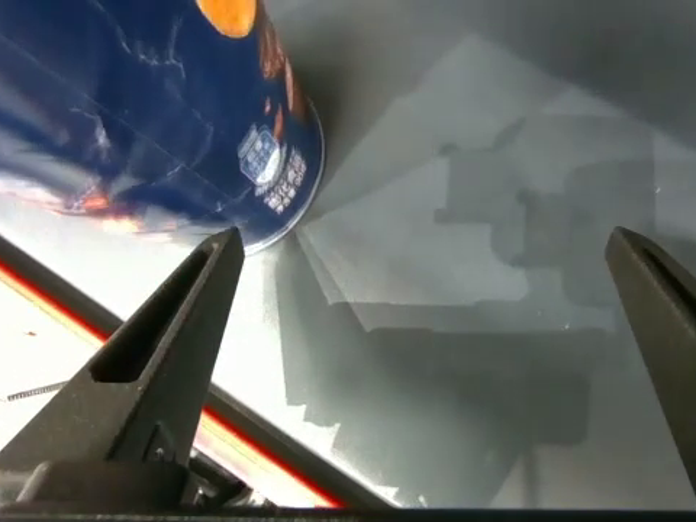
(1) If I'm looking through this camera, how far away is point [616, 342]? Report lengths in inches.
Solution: About 5.2 inches
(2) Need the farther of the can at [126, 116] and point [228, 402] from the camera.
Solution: Point [228, 402]
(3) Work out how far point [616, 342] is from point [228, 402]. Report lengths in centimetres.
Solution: About 11.9 centimetres
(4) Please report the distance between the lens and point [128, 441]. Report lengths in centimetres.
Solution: About 7.1 centimetres
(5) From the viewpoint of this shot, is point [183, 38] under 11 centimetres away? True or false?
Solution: True
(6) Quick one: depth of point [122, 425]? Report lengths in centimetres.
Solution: About 7.1 centimetres
